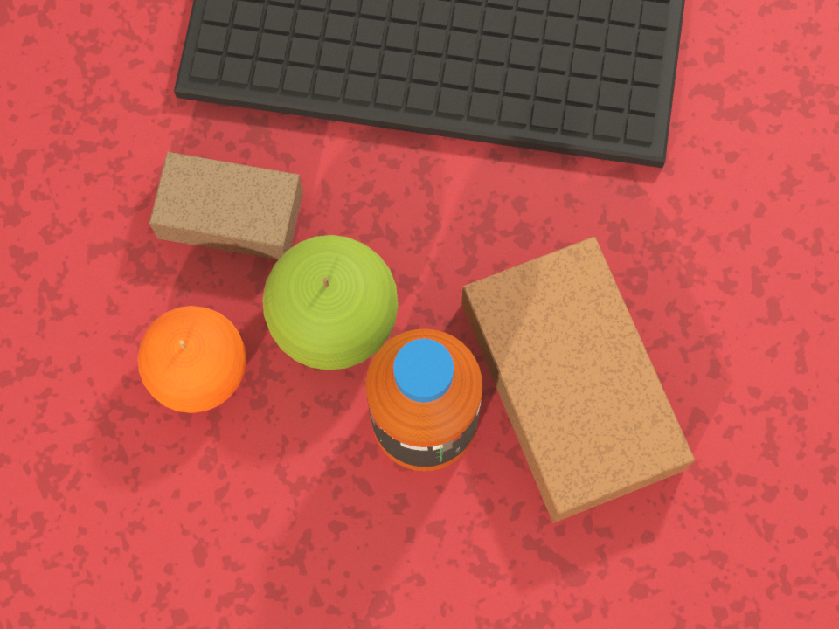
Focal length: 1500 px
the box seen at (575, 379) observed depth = 838mm
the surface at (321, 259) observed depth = 826mm
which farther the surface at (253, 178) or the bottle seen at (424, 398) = the surface at (253, 178)
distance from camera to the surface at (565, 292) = 851mm
